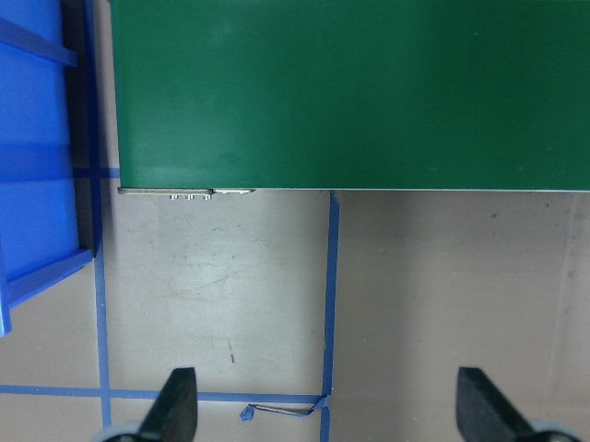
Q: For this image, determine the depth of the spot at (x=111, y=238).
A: I'd estimate 17.1in.
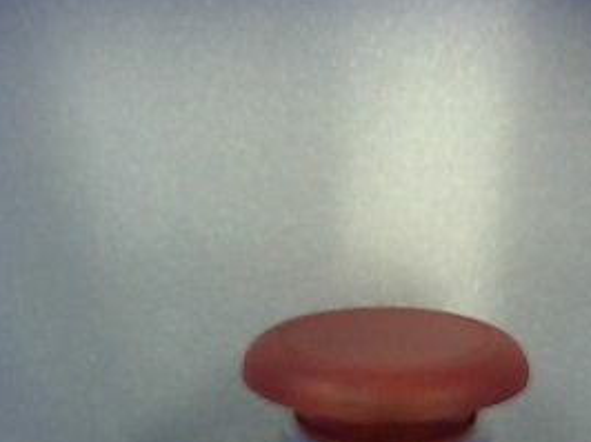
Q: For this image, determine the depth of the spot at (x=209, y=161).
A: I'd estimate 6.3in.
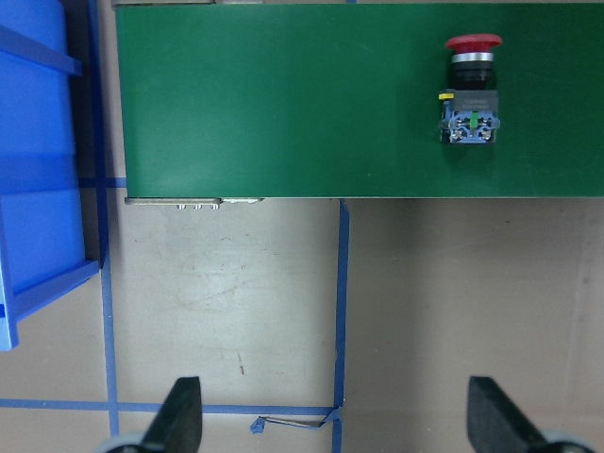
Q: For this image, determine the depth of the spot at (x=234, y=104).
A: I'd estimate 13.7in.
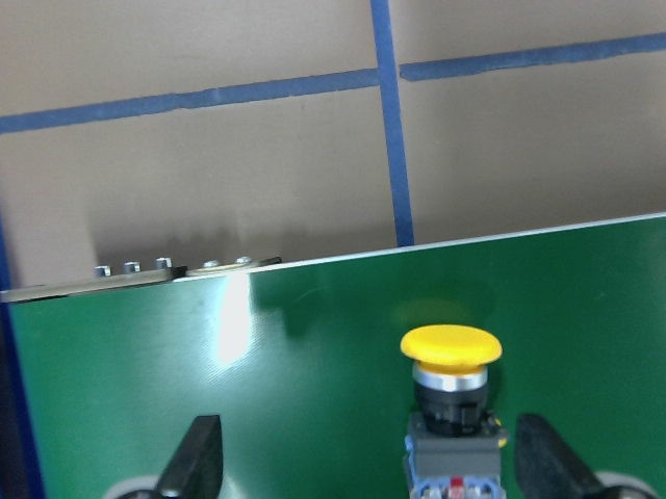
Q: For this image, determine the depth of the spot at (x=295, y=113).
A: I'd estimate 10.9in.
